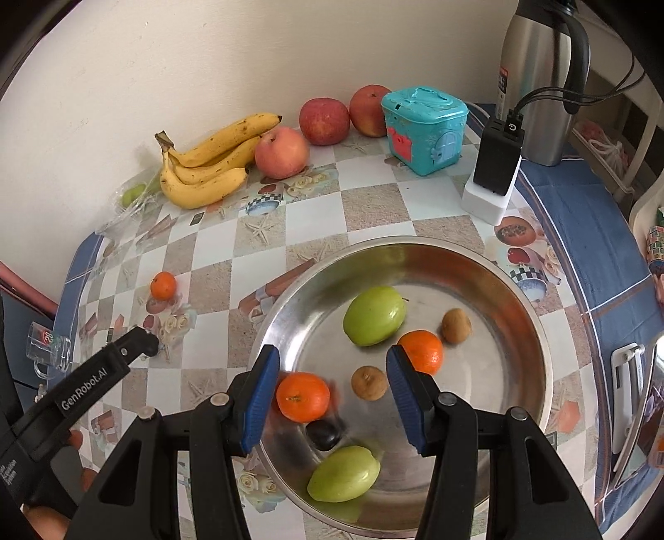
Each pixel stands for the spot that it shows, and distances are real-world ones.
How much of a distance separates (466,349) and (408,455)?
0.308 feet

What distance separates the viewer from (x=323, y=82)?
0.306m

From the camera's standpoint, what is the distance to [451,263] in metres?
0.188

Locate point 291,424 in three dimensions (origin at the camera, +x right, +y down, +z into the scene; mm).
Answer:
(-31, 110, 179)

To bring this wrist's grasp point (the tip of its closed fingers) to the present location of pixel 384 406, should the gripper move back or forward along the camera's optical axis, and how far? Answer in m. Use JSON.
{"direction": "forward", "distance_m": 0.047}

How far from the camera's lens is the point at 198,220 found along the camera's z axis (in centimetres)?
32.1

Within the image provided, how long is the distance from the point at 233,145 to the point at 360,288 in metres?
0.288

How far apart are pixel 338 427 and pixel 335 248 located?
6.36 inches

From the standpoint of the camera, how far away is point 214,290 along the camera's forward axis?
26.1cm

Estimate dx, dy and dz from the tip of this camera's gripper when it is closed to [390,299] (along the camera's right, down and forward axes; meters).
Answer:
(0.041, -0.027, 0.047)

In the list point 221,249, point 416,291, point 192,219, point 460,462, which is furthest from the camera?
point 192,219

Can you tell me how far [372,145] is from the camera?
12.08 inches

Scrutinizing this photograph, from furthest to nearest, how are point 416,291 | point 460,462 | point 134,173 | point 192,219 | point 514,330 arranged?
point 134,173 → point 192,219 → point 416,291 → point 514,330 → point 460,462

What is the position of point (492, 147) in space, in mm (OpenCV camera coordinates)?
(136, -116, 159)

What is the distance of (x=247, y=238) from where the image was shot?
10.98 inches

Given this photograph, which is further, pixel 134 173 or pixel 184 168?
pixel 134 173

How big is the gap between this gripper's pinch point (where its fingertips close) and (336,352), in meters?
0.076

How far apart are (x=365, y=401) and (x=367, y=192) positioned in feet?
0.690

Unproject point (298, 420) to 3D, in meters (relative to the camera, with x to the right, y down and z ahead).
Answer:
(-0.023, 0.098, 0.166)

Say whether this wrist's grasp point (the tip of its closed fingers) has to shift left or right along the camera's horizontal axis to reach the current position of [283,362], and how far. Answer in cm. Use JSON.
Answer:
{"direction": "left", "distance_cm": 4.0}

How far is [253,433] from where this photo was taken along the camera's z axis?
0.070m

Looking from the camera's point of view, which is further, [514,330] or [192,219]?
[192,219]

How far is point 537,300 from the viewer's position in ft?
0.573

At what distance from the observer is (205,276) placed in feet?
0.895

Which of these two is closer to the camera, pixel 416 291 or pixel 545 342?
pixel 545 342

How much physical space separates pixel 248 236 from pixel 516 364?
29.5 centimetres

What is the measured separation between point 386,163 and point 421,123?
0.293ft
